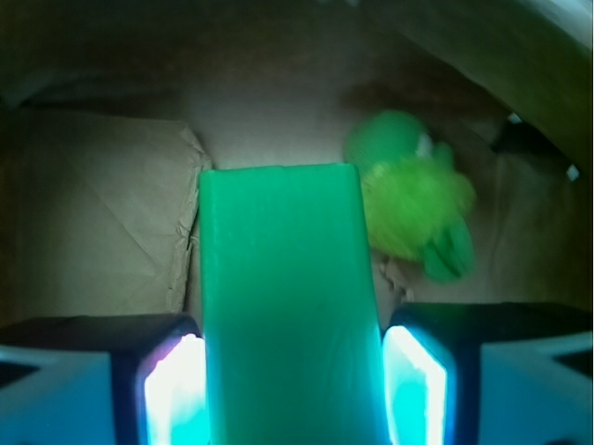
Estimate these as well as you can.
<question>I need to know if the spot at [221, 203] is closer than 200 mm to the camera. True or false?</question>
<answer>True</answer>
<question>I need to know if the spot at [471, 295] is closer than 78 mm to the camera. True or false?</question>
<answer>False</answer>
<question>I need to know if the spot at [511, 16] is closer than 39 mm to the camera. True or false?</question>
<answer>False</answer>
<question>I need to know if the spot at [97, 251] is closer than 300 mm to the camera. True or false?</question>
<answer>True</answer>
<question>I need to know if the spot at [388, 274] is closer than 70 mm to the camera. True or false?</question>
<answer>False</answer>
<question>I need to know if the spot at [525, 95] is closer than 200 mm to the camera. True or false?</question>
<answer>True</answer>
